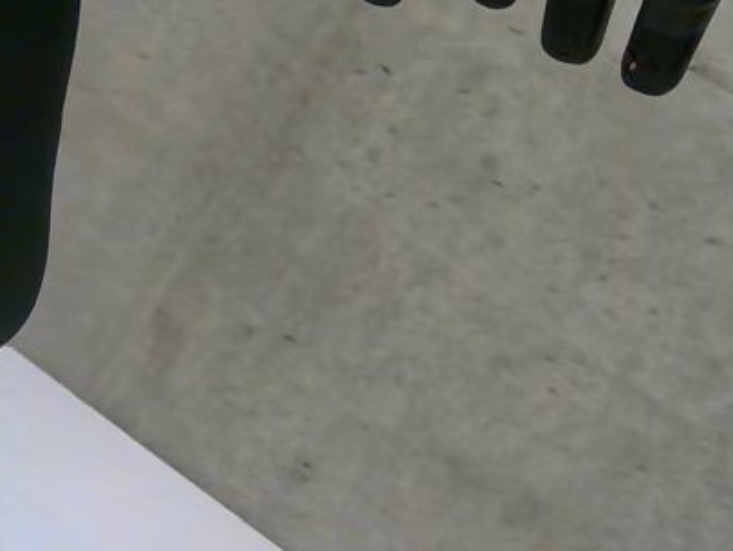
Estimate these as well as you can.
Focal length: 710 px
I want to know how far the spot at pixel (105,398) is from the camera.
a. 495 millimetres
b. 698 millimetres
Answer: b
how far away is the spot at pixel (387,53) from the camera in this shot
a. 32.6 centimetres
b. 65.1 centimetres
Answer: b
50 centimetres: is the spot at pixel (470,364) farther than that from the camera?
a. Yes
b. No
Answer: a
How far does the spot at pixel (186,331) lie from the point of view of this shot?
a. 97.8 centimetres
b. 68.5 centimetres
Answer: b
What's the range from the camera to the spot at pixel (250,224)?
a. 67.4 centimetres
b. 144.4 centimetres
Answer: a
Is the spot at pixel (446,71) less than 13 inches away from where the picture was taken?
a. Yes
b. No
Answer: b
